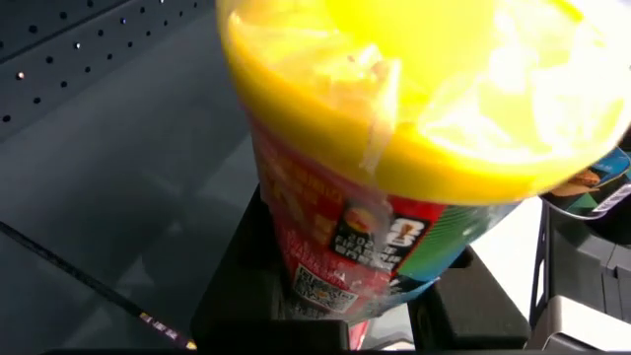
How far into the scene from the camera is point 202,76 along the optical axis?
0.331 metres

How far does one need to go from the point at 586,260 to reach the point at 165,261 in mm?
518

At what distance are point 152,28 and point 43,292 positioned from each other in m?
0.276

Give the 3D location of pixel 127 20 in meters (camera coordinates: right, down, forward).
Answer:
(-0.184, -0.161, 0.318)

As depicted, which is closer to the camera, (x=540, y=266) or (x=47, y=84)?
(x=47, y=84)

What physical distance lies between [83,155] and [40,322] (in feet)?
0.409

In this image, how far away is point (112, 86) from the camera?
304 millimetres

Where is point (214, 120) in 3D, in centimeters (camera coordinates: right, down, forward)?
(-9.2, -5.8, 30.0)

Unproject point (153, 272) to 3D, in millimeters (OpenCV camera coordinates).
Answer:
(-108, 60, 219)

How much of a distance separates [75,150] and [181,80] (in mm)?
116

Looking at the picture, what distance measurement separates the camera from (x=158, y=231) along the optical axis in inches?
9.21

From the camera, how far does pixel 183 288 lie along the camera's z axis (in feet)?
0.712

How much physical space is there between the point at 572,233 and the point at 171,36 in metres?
0.579

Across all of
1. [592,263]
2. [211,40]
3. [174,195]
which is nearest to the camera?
[174,195]

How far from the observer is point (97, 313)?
0.201 m

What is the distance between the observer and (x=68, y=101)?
0.936ft

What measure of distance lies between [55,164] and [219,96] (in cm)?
14.5

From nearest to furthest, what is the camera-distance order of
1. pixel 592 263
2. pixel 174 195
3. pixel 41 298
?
pixel 41 298 < pixel 174 195 < pixel 592 263

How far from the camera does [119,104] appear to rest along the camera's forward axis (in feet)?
0.961

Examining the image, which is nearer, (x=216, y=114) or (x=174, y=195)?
(x=174, y=195)

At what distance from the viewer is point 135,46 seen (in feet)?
1.105

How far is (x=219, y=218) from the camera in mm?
247

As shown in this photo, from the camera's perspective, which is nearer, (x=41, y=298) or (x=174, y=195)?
(x=41, y=298)
